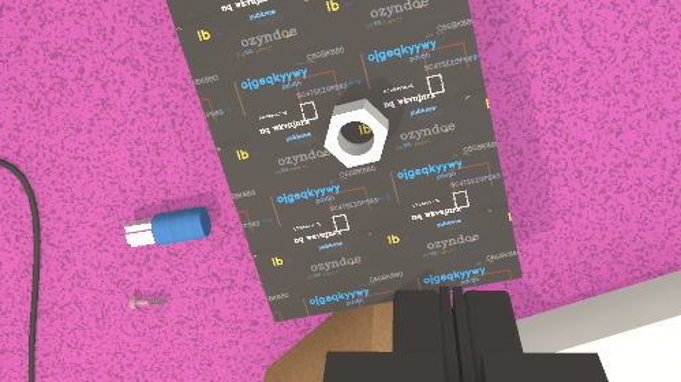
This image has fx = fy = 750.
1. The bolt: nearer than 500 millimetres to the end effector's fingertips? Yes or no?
yes
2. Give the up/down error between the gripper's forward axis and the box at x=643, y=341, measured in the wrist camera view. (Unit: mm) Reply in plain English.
Shift 139 millimetres down to line up.
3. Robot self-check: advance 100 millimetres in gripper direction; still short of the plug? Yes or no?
yes
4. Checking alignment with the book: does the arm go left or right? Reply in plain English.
Left, I think.
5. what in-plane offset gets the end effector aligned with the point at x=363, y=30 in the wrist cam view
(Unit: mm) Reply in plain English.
That's 27 millimetres left and 16 millimetres up.
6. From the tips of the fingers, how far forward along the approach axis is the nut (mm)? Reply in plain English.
183 millimetres ahead.
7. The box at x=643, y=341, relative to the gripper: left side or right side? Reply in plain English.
Right, no doubt.
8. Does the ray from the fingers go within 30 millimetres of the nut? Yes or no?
no
